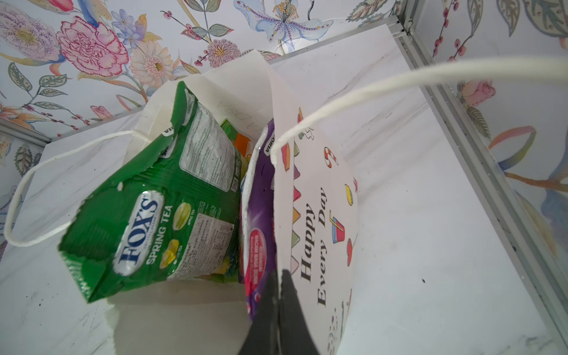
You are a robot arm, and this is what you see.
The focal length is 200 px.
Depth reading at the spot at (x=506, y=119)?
About 326 mm.
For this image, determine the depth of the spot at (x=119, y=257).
About 110 mm.
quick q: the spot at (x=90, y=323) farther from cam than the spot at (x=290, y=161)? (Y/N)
Y.
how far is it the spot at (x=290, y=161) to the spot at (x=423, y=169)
About 317 mm.
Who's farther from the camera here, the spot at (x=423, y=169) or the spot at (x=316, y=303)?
The spot at (x=423, y=169).
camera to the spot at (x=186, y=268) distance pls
About 154 mm.
